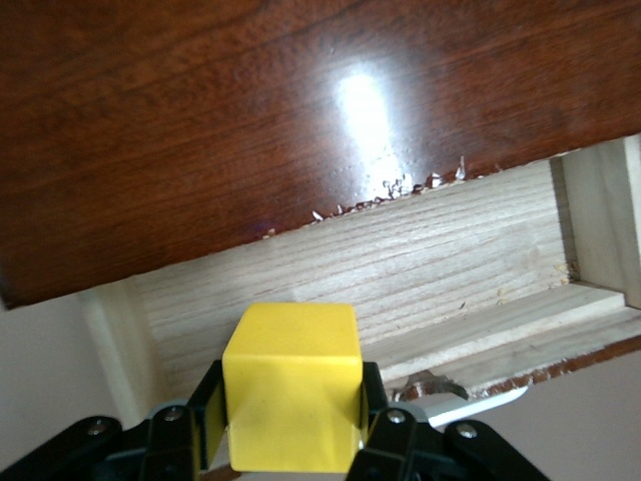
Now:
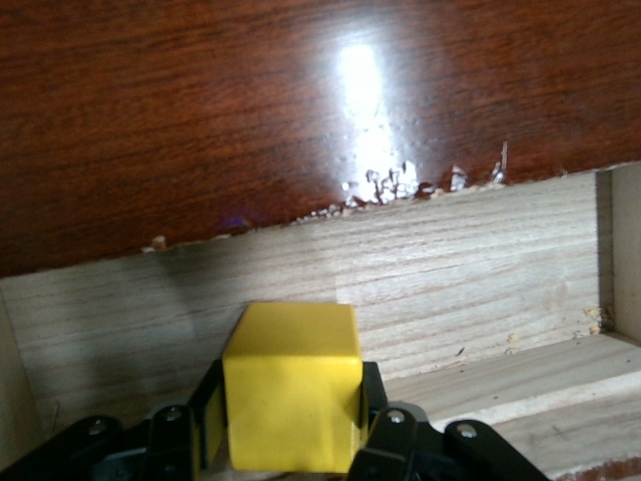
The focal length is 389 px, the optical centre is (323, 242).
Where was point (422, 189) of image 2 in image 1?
[415, 188]
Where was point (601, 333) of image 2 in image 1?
[570, 282]
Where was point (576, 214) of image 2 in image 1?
[539, 194]
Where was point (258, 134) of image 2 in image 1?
[320, 167]
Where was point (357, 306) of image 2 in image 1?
[382, 277]
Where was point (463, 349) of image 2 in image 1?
[464, 303]
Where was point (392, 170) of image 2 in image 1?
[397, 179]
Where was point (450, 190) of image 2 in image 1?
[432, 187]
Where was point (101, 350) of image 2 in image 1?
[205, 323]
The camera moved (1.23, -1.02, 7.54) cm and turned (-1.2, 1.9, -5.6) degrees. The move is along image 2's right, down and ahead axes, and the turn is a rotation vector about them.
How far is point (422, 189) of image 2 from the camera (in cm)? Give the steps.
Match in image 1: (415, 188)
Lens distortion: small
Without the rotation = (415, 188) rotated by (1.2, -1.9, 5.6) degrees = (407, 189)
Disparity in x = 407 - 422 = -15 px
Pixels from centre = 407 - 323 = 84 px
Depth = (focal length * move right - pixels from centre * move ahead) / disparity = (389 * 1.23 - 84 * 7.54) / (-15) = (478.47 - 633.36) / (-15) = -154.89 / (-15) = 10.3 cm
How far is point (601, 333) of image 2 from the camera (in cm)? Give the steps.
Match in image 1: (570, 282)
Lens distortion: small
Without the rotation = (570, 282) rotated by (1.2, -1.9, 5.6) degrees = (547, 296)
Disparity in x = 547 - 601 = -54 px
Pixels from centre = 547 - 323 = 224 px
Depth = (focal length * move right - pixels from centre * move ahead) / disparity = (389 * 1.23 - 224 * 7.54) / (-54) = (478.47 - 1688.96) / (-54) = -1210.49 / (-54) = 22.4 cm
